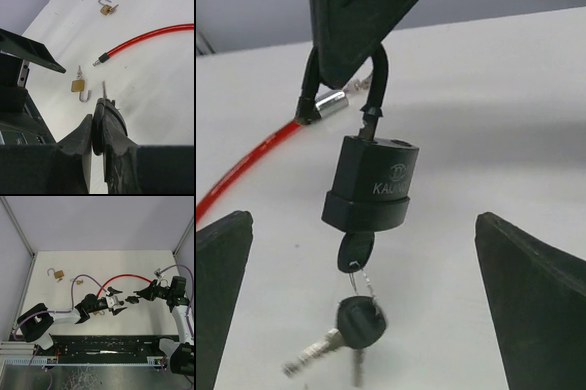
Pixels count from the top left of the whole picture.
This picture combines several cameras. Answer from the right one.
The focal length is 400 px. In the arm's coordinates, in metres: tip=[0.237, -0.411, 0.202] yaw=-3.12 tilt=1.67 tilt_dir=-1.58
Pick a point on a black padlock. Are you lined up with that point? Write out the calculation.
Black padlock: pixel (370, 181)
Going straight down, the gripper lands at: (441, 382)
Gap right in the picture ≈ -0.005 m
Gap up in the picture ≈ 0.046 m
Picture right, in the arm's axes = (cos(yaw), sin(yaw)) = (cos(-3.12), sin(-3.12)) = (-1.000, -0.022)
Picture up, in the arm's axes = (-sin(yaw), cos(yaw)) = (0.022, -1.000)
Move = gap right × picture right + gap up × picture up = -0.005 × (-1.000, -0.022) + 0.046 × (0.022, -1.000) = (0.006, -0.046) m
Target = tip + move = (0.237, -0.411) + (0.006, -0.046) = (0.243, -0.457) m
Distance to move = √(0.006² + (-0.046)²) = 0.046 m
Lined up (within 0.02 m)? 0.046 ≥ 0.02, so no
